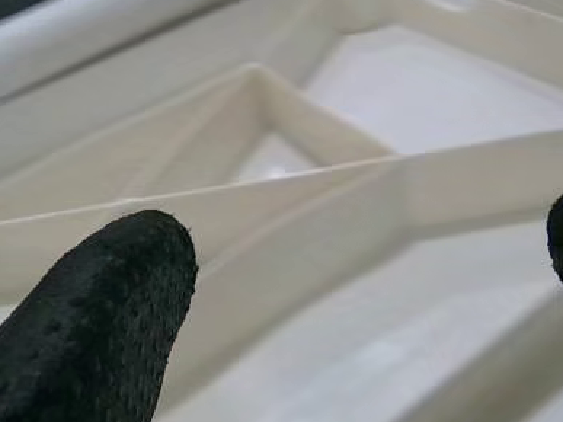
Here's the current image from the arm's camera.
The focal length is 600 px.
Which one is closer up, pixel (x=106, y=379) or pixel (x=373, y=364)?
Should be pixel (x=106, y=379).

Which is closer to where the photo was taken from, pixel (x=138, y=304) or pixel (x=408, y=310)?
Pixel (x=138, y=304) is closer to the camera.

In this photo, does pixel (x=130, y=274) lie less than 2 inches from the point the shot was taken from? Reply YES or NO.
NO

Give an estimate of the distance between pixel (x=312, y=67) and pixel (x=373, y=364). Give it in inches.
Looks like 7.5 inches.

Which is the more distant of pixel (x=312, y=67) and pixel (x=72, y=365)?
Farther: pixel (x=312, y=67)

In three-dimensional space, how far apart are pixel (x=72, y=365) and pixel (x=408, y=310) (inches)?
Somewhere around 5.1 inches.

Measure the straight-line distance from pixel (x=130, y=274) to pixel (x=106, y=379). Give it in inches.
About 0.6 inches apart.

